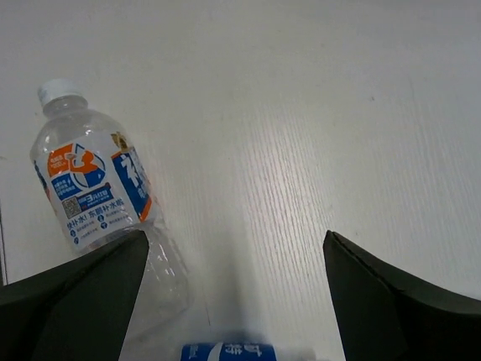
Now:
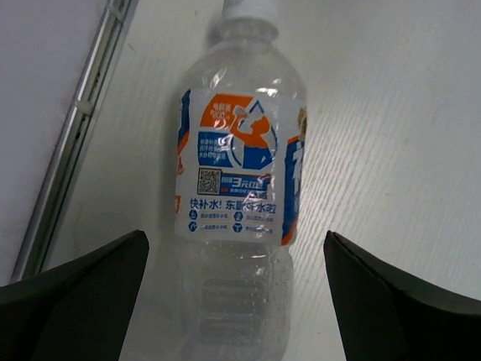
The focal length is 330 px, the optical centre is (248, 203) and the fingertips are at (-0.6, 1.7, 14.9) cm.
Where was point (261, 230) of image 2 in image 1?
[120, 218]
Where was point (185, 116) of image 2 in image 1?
[41, 177]
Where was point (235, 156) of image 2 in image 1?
[80, 183]
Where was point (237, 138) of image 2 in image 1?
[76, 172]
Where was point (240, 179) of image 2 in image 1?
[90, 195]
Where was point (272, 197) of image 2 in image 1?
[117, 195]
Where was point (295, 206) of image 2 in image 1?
[140, 194]
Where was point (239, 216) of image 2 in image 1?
[101, 217]
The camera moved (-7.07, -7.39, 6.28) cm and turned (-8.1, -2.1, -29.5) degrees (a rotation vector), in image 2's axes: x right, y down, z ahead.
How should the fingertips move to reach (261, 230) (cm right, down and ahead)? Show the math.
In image 1: (120, 218)
Lens distortion: small
Without the rotation = (120, 218) rotated by (8.1, 2.1, 29.5) degrees = (152, 111)
Shift in y = 111 - 230 = -119 px
Pixels from centre = 111 - 203 = -92 px
Depth = (focal length * move down - pixels from centre * move ahead) / shift = (330 * (-7.39) - (-92) * 6.28) / (-119) = (-2438.7 - (-577.76)) / (-119) = -1860.94 / (-119) = 15.6 cm
Right of the camera = (x - centre x) * depth / focal length = (261 - 248) * 15.6 / 330 = 0.6 cm
Down from the camera = (y - centre y) * depth / focal length = (230 - 203) * 15.6 / 330 = 1.3 cm
Offset = (right, down, depth) - fingertips = (0.6, 1.3, 15.6) - (-0.6, 1.7, 14.9) = (1.2, -0.4, 0.7) cm
If I closed now, would that point be between the fingertips? maybe
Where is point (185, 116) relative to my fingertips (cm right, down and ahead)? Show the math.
In image 1: (41, 177)
Lens distortion: small
Without the rotation = (41, 177) rotated by (8.1, 2.1, 29.5) degrees = (101, 33)
Shift in x = 101 - 185 = -84 px
Pixels from centre = 101 - 248 = -147 px
Depth = (focal length * move right - pixels from centre * move ahead) / shift = (330 * (-7.07) - (-147) * 6.28) / (-84) = (-2333.1 - (-923.16)) / (-84) = -1409.94 / (-84) = 16.8 cm
Right of the camera = (x - centre x) * depth / focal length = (185 - 248) * 16.8 / 330 = -3.2 cm
Down from the camera = (y - centre y) * depth / focal length = (116 - 203) * 16.8 / 330 = -4.4 cm
Offset = (right, down, depth) - fingertips = (-3.2, -4.4, 16.8) - (-0.6, 1.7, 14.9) = (-2.6, -6.1, 1.9) cm
If I closed now, would that point be between the fingertips? no
